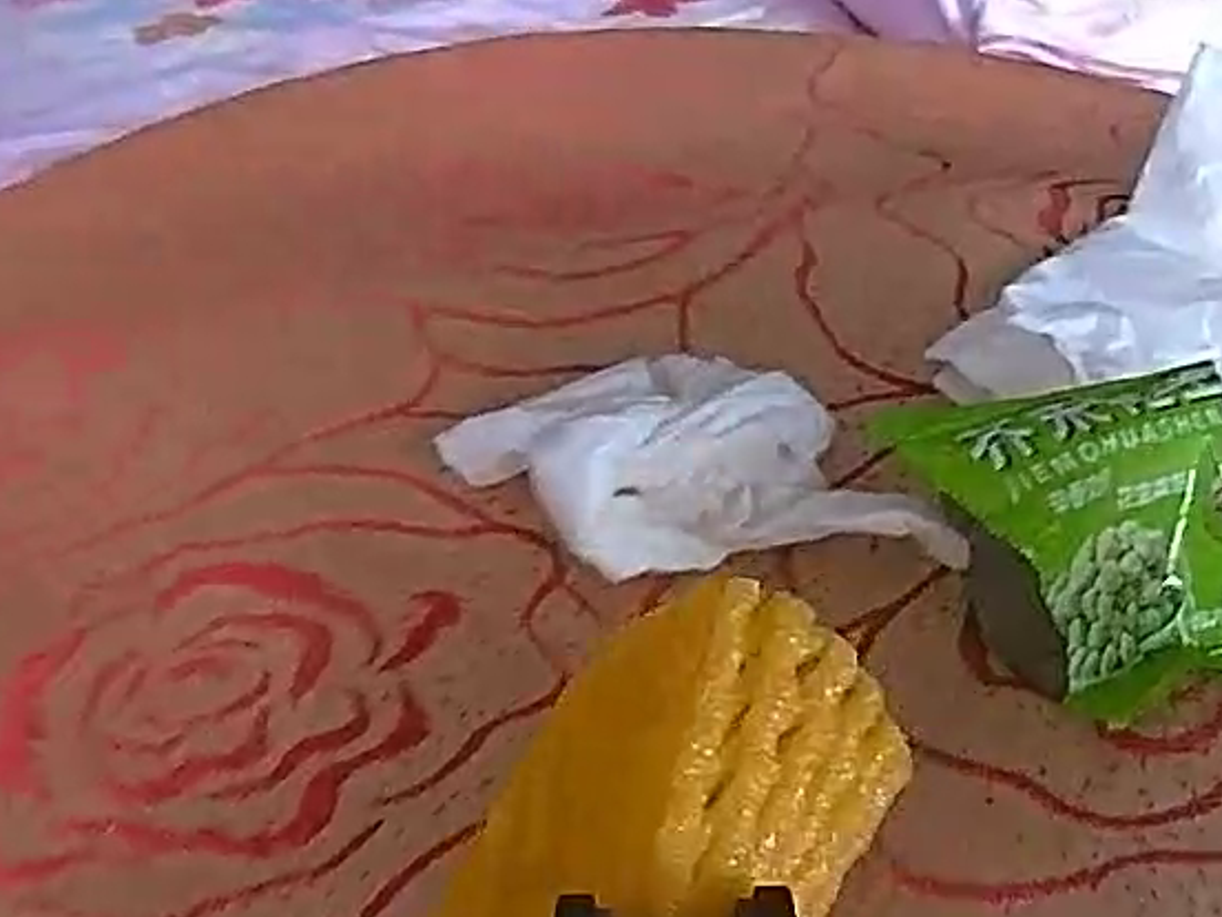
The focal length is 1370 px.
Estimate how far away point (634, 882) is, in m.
0.12
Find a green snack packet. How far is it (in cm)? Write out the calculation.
Pixel: (1105, 497)
Endpoints: (1044, 394), (1142, 712)
Size in the image = sqrt((1142 - 1044)^2 + (712 - 394)^2) = 333 px
Actual size ≈ 4.8 cm
Depth = focal length * actual size / size in the image = 1370 * 4.8 / 333 = 19.7 cm
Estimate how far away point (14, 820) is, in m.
0.18
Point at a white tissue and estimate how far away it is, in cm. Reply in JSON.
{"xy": [663, 466], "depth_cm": 19.5}
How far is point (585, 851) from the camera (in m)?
0.12
